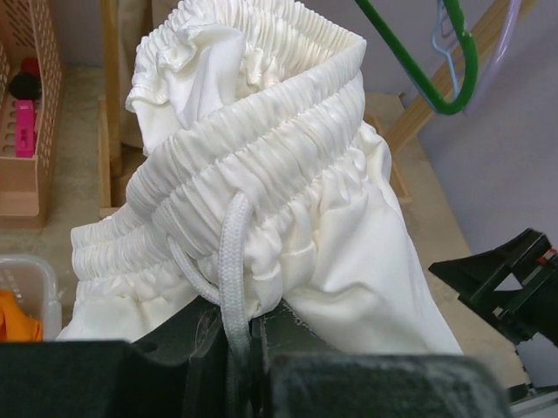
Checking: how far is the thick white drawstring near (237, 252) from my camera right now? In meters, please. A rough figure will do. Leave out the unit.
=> 0.09
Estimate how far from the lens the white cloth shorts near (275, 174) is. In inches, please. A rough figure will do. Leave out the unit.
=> 4
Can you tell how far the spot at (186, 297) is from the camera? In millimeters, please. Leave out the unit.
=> 113
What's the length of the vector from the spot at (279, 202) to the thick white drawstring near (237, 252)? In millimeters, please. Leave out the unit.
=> 19
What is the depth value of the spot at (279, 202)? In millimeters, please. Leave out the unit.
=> 101
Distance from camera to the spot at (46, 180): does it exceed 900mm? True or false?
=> false
